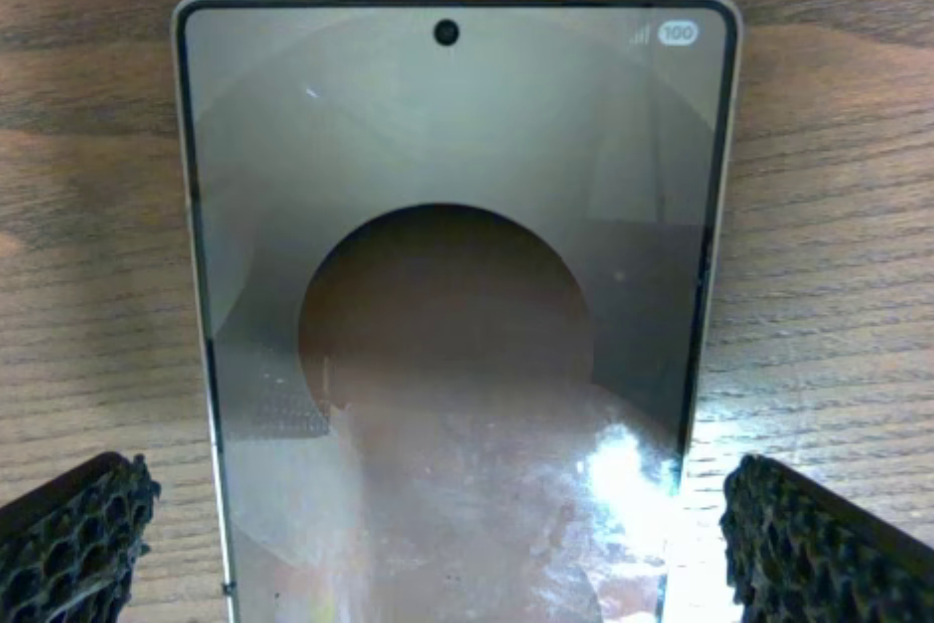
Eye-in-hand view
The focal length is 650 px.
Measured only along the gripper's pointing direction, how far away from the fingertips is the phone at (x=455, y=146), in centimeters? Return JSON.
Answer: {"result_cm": 2.8}
